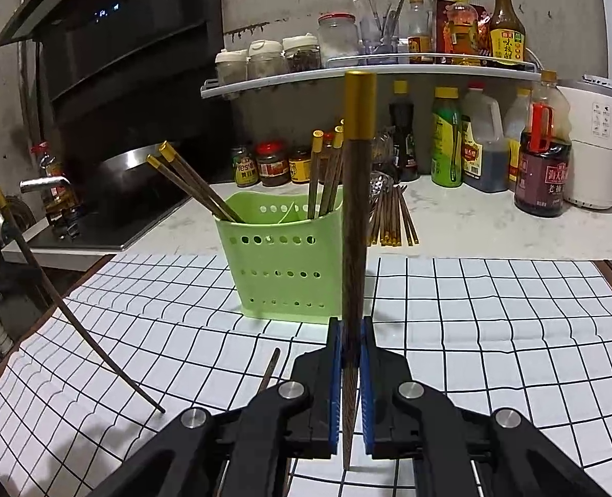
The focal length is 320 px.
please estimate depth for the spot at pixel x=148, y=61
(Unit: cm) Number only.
76.2
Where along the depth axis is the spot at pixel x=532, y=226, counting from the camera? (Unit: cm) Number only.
47.4
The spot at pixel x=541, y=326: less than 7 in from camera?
nope
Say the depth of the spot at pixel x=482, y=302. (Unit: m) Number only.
0.332
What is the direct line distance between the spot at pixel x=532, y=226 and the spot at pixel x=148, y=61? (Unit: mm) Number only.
1105
